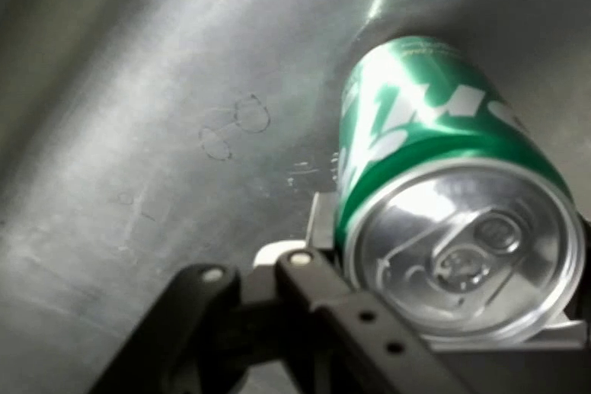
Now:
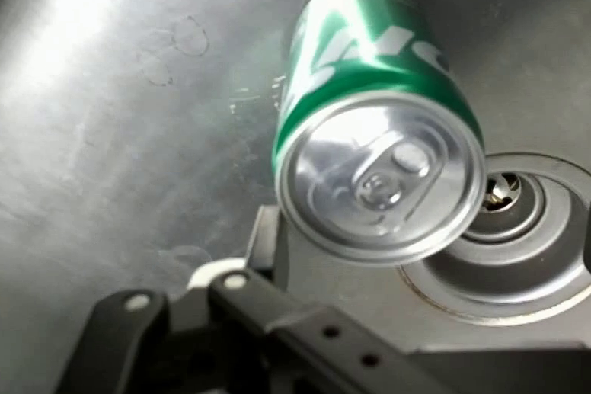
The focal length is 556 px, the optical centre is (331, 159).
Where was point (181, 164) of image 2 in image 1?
[236, 234]
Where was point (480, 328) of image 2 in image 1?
hidden
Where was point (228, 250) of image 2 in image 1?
hidden
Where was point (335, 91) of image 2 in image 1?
moved
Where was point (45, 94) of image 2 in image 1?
[106, 169]
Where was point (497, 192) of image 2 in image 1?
hidden
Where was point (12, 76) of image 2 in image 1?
[76, 153]
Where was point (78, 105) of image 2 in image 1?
[138, 179]
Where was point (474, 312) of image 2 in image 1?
hidden
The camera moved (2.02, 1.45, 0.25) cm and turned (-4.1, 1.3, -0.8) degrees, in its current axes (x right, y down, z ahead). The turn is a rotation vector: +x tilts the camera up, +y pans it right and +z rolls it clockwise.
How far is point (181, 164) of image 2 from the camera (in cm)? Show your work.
In image 1: (236, 234)
Lens distortion: small
With the camera's turn undone = (236, 234) rotated by (4.1, -1.3, 0.8) degrees = (223, 193)
Parallax in x = 223 − 181 = 42 px
Pixels from centre = 223 − 331 = -108 px
Depth = (focal length × move right − pixels from centre × move ahead) ÷ parallax = (556 × 2.02 − (-108) × 0.25) ÷ 42 = (1123.12 − (-27)) ÷ 42 = 1150.12 ÷ 42 = 27.4 cm
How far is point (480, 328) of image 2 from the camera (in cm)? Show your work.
In image 1: hidden, so can't triangulate
Depth by eye ≈ 32.8 cm
